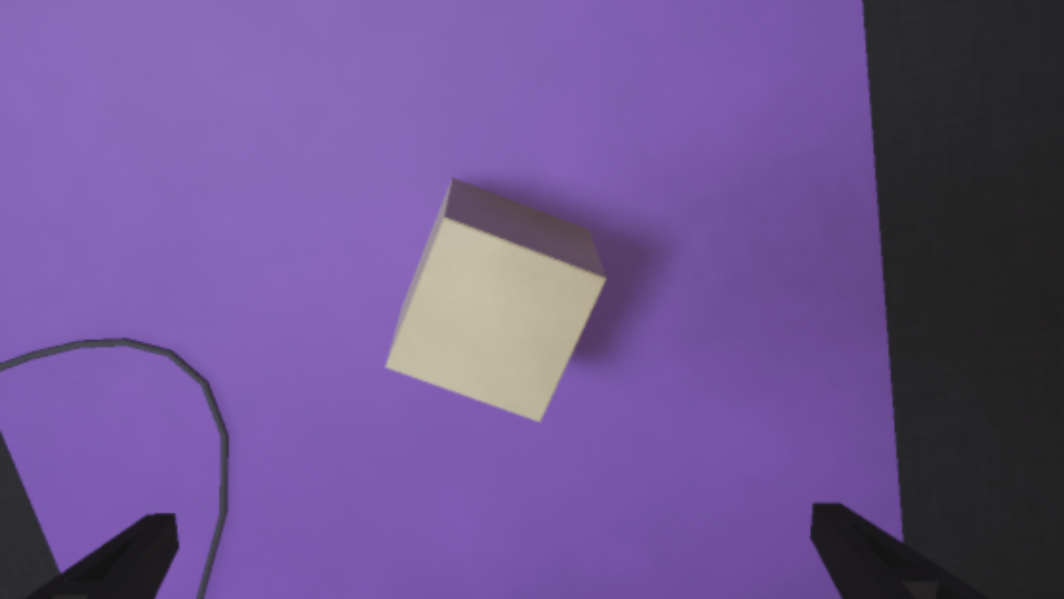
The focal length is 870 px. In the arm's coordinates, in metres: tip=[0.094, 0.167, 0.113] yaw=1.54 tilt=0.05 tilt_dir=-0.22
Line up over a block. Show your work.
Block: at (496, 302)
Going straight down, the gripper lands at: (494, 262)
Gap right in the image ≈ 0.001 m
Gap up in the image ≈ -0.014 m
Image right, in the arm's axes = (cos(yaw), sin(yaw)) = (cos(1.54), sin(1.54)) = (0.031, 1.000)
Image up, in the arm's axes = (-sin(yaw), cos(yaw)) = (-1.000, 0.031)
Move = gap right × image right + gap up × image up = 0.001 × (0.031, 1.000) + (-0.014) × (-1.000, 0.031) = (0.014, 0.001) m
Goal = tip + move = (0.094, 0.167) + (0.014, 0.001) = (0.108, 0.168) m
Length of the move = √(0.014² + 0.001²) = 0.014 m
Lined up before moving (within 0.02 m)? 0.014 < 0.02, so yes
